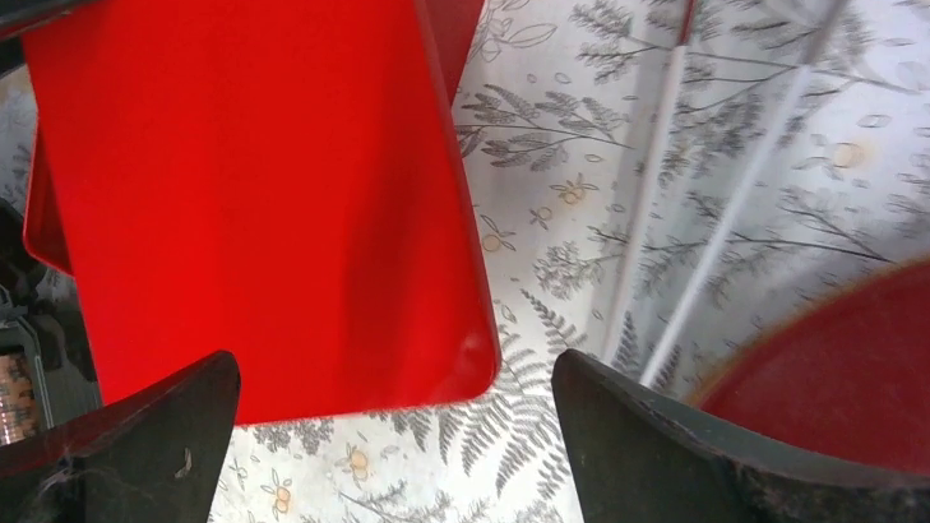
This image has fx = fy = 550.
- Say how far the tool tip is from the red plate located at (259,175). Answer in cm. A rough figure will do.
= 11
